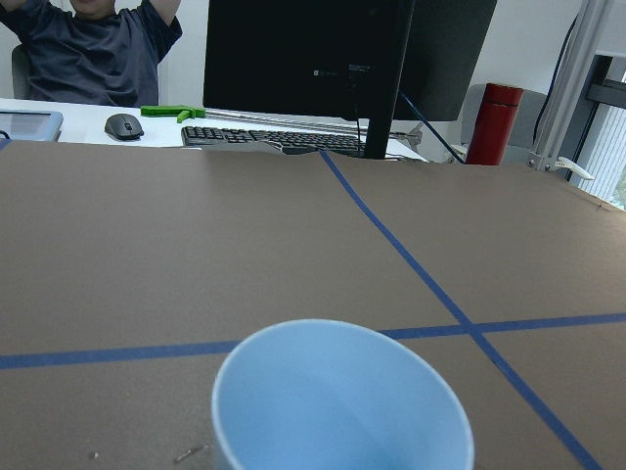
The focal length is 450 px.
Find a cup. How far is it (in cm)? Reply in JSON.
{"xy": [314, 394], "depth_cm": 17.5}
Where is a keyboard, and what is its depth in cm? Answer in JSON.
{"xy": [290, 142], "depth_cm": 102.1}
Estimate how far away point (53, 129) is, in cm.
83.6
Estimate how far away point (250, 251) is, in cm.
38.1
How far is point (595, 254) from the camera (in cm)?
47.3
